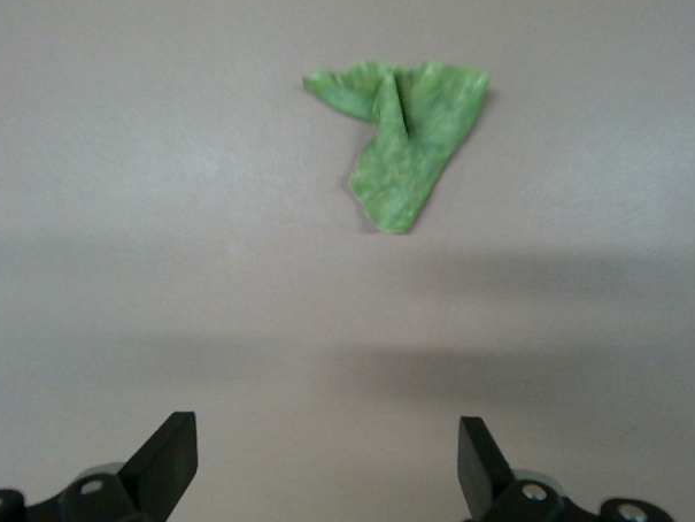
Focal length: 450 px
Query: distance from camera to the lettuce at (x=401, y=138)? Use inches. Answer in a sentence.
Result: In camera coordinates, the lettuce at (x=401, y=138) has a depth of 11.5 inches.
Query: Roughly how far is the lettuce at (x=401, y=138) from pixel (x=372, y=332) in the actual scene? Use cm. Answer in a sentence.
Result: From the lettuce at (x=401, y=138) to pixel (x=372, y=332) it is 13.5 centimetres.
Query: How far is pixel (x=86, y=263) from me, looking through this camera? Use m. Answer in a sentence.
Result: From where the picture was taken, pixel (x=86, y=263) is about 0.329 metres away.
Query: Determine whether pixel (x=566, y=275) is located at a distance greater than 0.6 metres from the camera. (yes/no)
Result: no
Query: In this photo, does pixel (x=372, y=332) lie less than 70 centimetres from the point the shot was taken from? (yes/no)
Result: yes
